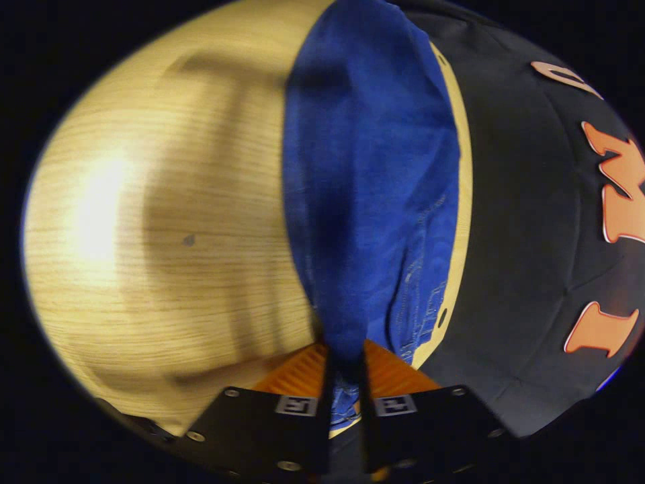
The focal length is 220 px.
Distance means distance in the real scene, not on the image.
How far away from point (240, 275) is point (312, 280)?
4.0 centimetres

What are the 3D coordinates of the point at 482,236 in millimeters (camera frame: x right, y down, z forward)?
(358, -17, 387)

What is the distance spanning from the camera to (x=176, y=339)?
0.068 m

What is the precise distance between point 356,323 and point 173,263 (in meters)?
0.105

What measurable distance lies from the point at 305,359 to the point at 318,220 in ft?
0.286

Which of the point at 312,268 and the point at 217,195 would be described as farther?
the point at 312,268

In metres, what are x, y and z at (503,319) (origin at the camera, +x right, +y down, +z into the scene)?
(0.407, 0.199, 0.325)

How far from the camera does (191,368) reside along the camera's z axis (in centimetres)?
7.2

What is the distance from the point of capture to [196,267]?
0.074 meters

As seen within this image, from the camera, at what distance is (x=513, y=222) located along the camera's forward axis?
12.59 inches

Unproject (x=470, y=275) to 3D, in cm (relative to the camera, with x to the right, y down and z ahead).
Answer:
(34.6, 8.7, 41.1)

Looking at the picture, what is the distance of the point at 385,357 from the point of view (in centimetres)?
10.4

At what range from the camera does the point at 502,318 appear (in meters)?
0.328

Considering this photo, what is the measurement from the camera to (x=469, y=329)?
0.398m

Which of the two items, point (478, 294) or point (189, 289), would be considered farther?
point (478, 294)

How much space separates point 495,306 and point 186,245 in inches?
21.54

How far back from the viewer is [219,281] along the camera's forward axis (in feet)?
0.267

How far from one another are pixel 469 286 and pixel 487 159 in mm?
352

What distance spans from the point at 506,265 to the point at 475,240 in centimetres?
10.2

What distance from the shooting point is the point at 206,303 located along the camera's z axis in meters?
0.078
